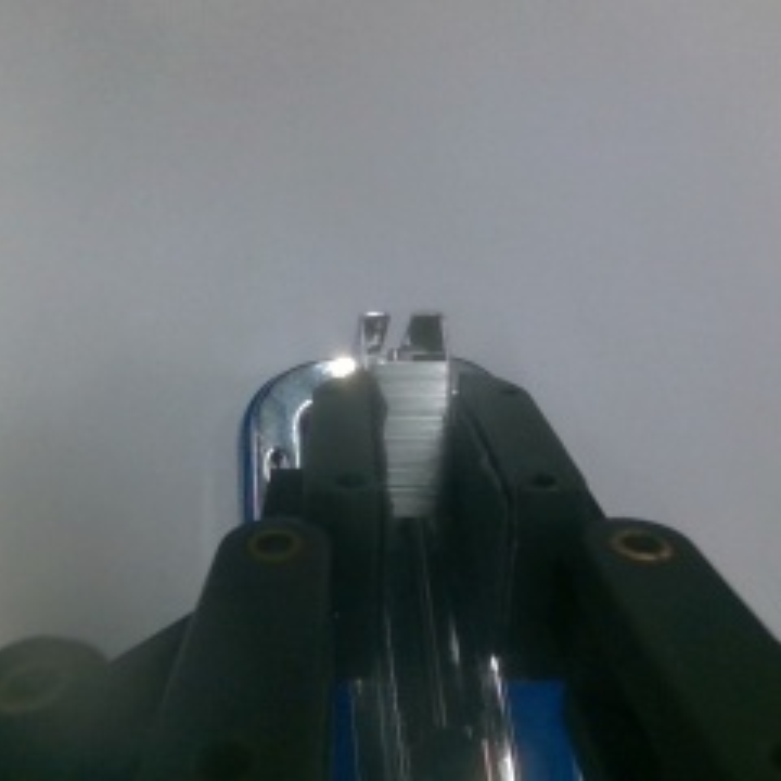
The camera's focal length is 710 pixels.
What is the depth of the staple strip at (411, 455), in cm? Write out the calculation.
Actual span ≈ 2.1 cm
Endpoints: (411, 362), (411, 515)
Apparent span = 515 - 362 = 153 px
Distance from the camera = focal length × actual span / apparent span = 710 × 2.1 / 153 = 9.7 cm
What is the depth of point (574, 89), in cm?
20.5
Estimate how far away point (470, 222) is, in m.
0.18
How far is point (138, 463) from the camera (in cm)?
14.8
